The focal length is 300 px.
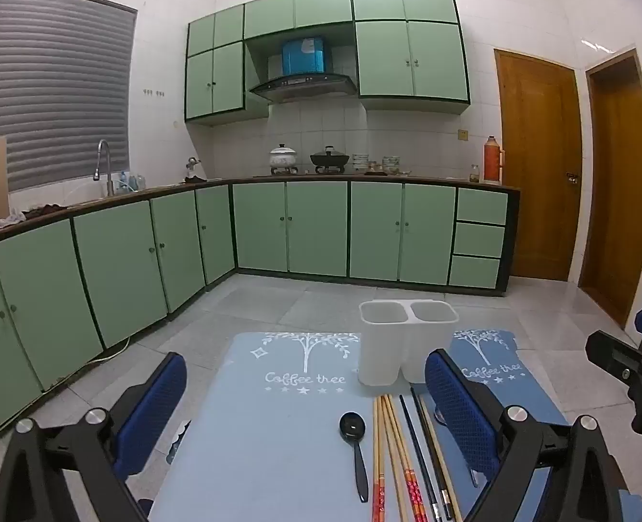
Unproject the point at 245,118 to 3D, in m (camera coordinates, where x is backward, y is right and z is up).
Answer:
(-2.447, -0.681, 1.329)

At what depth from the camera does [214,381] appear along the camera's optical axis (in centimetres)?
44.8

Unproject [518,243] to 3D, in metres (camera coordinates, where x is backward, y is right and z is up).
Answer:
(-2.211, 1.776, 0.161)

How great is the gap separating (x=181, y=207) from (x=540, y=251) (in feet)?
9.650

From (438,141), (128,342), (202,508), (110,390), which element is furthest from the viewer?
(438,141)

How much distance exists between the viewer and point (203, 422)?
355mm

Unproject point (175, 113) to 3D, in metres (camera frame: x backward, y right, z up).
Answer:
(-2.123, -1.258, 1.306)

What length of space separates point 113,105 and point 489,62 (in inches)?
118.17

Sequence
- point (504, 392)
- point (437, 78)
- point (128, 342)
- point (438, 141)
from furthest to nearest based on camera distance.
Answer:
point (438, 141), point (437, 78), point (128, 342), point (504, 392)

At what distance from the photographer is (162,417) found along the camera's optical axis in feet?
0.268

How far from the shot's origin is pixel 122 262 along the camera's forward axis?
1.260 metres

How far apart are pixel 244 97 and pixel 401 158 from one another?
138.2cm

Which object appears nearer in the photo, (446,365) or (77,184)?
(446,365)

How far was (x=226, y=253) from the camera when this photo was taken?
2.262 meters

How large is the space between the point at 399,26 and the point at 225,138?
1.934 metres

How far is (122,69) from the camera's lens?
1.462m

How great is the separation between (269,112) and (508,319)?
2572mm

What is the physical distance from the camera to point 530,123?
1854 mm

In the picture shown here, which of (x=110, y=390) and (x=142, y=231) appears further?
(x=142, y=231)

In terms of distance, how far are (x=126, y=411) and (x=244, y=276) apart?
2370 mm

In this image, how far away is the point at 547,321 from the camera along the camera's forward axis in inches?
59.11

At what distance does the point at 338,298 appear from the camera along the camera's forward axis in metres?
1.952

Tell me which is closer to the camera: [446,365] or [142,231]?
[446,365]
